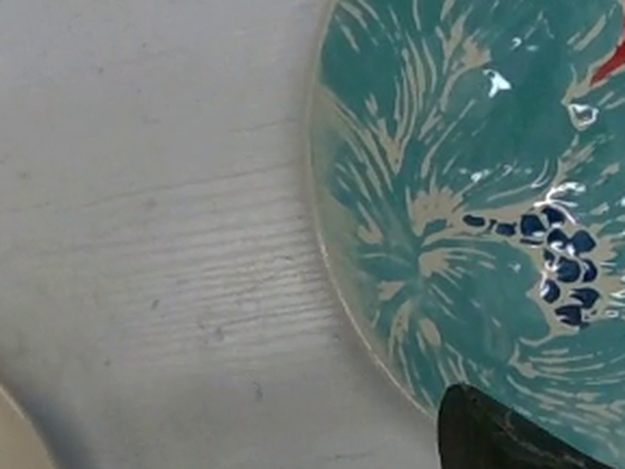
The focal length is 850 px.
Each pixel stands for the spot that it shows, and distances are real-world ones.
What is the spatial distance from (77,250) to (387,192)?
4.03 inches

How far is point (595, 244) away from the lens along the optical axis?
0.860 feet

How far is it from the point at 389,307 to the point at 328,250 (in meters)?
0.024

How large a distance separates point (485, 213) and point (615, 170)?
4.1 centimetres

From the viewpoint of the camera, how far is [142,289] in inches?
10.76

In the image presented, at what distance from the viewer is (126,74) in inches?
11.08

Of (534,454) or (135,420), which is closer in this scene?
(534,454)

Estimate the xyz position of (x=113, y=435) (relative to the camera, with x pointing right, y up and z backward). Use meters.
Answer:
(-0.065, -0.065, -0.268)

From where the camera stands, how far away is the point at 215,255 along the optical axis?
27.4 cm

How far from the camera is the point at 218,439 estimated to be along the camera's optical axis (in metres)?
0.267

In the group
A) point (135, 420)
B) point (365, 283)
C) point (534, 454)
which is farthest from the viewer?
point (135, 420)

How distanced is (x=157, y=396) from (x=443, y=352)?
92mm

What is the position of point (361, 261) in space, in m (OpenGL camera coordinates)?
(0.014, -0.008, -0.250)

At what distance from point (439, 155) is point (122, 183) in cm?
10.1

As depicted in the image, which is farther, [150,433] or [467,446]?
[150,433]

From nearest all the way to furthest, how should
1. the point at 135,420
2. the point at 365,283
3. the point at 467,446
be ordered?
the point at 467,446
the point at 365,283
the point at 135,420

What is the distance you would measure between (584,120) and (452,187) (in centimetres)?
4.4

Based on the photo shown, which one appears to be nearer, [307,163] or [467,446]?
[467,446]

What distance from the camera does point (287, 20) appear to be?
28.2 cm

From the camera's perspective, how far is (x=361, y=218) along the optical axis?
0.252 meters

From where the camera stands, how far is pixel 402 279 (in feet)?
0.829

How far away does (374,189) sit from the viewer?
25.6 cm

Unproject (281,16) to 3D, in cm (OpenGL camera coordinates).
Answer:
(-1.1, 7.0, -28.3)
